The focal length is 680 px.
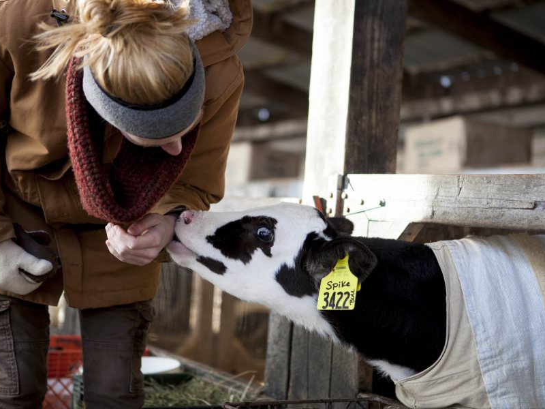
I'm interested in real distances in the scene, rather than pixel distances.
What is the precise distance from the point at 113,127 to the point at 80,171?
25 cm

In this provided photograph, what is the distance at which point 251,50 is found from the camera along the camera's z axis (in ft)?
27.1

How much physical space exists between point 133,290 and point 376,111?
120 cm

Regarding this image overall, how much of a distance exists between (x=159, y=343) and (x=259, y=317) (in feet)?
3.71

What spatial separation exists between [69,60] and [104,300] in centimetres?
73

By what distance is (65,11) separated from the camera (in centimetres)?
173

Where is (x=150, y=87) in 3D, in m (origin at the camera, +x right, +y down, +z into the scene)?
(-0.27, -0.26, 1.50)

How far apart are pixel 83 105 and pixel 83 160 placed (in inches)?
5.3

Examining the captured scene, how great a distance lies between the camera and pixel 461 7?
6119 millimetres

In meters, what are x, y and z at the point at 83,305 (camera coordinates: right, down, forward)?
(-0.56, 0.30, 1.99)

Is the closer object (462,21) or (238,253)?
(238,253)

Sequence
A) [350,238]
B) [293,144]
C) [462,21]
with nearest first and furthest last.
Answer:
[350,238]
[462,21]
[293,144]

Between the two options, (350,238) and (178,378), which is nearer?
(350,238)

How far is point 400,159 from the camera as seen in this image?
9.91m

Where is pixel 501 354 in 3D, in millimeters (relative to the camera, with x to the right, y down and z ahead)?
(614, 403, 1824)

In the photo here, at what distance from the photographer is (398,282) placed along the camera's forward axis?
2.02 meters

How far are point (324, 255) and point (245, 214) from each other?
30 centimetres

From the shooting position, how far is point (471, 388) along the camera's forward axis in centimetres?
186

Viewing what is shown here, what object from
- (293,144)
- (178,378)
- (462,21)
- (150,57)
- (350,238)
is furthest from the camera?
(293,144)

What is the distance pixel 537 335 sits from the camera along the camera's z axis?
1836 millimetres

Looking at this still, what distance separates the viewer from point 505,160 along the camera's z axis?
6.70 metres

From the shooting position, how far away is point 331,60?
270 centimetres

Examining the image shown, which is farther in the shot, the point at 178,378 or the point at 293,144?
the point at 293,144
